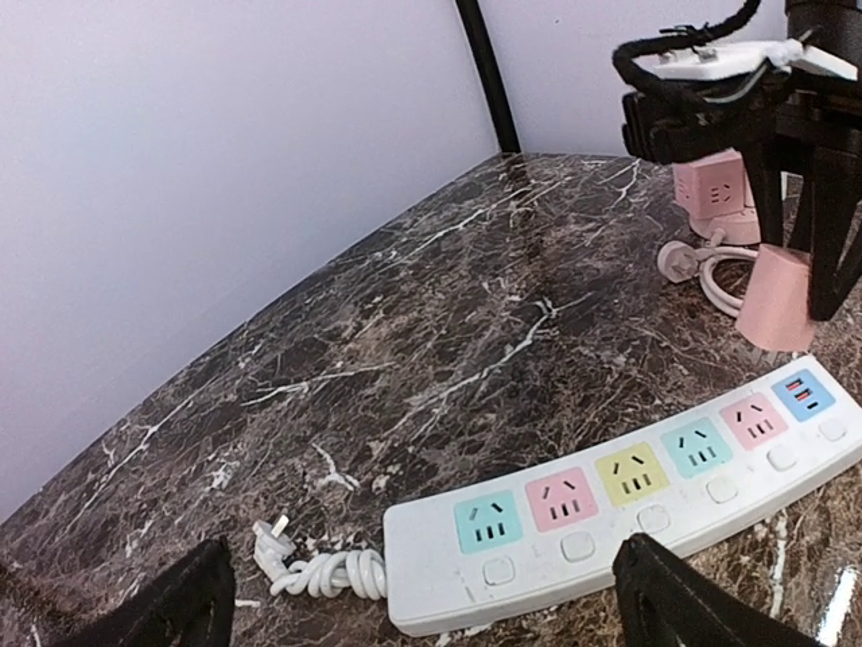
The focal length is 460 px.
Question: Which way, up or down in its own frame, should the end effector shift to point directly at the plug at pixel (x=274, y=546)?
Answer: Down.

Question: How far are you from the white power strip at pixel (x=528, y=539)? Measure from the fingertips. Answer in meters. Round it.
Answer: 0.15 m.

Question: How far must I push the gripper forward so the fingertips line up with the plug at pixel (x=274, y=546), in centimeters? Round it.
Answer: 12 cm.

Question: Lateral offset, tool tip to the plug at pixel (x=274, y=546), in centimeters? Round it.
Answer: Left by 10 cm.

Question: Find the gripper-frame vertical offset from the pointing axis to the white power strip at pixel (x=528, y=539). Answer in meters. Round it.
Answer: Down by 0.10 m.

